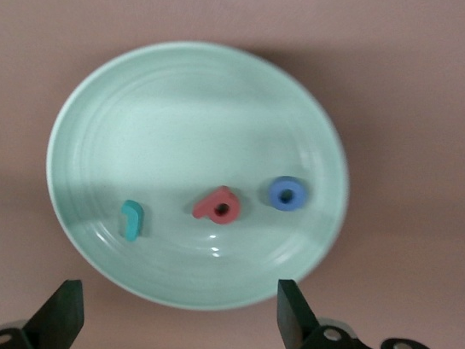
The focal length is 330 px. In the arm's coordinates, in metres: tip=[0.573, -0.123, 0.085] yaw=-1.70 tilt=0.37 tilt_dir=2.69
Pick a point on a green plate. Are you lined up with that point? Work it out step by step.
Green plate: at (183, 99)
Where the gripper would land: (200, 203)
Error right in the picture ≈ -0.010 m
Error up in the picture ≈ 0.073 m
Picture right, in the arm's axes = (cos(yaw), sin(yaw)) = (cos(-1.70), sin(-1.70)) = (-0.129, -0.992)
Picture up, in the arm's axes = (-sin(yaw), cos(yaw)) = (0.992, -0.129)
Move = error right · picture right + error up · picture up = -0.010 · (-0.129, -0.992) + 0.073 · (0.992, -0.129) = (0.074, 0.001) m
Target = tip + move = (0.573, -0.123) + (0.074, 0.001) = (0.647, -0.122) m
Length of the move = √(0.074² + 0.001²) = 0.074 m
Lined up (within 0.02 m)? 0.074 ≥ 0.02, so no
